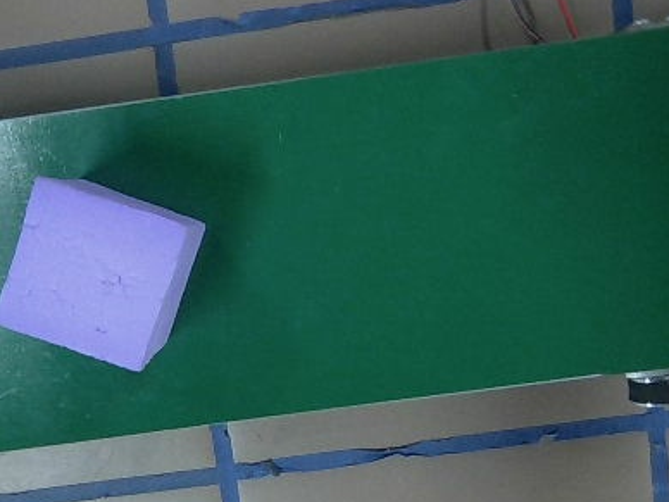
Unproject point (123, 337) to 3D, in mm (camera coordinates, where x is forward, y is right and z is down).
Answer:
(317, -86, 35)

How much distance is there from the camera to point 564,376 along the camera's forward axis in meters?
0.368

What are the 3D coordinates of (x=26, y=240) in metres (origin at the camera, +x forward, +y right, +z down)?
(0.312, -0.123, -0.004)

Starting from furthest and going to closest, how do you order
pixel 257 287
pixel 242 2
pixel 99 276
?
1. pixel 242 2
2. pixel 257 287
3. pixel 99 276

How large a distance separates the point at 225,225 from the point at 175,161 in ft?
0.117

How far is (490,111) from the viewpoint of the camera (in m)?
0.359

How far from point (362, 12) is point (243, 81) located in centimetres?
7.1

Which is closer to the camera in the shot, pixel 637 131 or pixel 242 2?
pixel 637 131

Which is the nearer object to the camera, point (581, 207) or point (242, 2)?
point (581, 207)

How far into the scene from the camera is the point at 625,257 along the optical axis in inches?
14.43

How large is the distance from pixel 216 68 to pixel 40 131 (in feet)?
0.360

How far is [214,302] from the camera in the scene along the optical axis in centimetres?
35.3

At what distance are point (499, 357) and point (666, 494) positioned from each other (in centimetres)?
16.9

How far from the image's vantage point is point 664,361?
0.370 meters

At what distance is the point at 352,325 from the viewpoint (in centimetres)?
35.8

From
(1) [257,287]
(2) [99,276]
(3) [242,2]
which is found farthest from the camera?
(3) [242,2]

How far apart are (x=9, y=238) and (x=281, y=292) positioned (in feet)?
0.405

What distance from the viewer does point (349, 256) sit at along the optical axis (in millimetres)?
356

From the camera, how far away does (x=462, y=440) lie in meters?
0.445

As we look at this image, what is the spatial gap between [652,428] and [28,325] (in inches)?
13.24

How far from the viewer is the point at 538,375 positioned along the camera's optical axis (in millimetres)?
367

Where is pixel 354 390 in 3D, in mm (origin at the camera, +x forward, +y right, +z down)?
(362, 9, 64)

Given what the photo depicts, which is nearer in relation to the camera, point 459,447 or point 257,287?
point 257,287
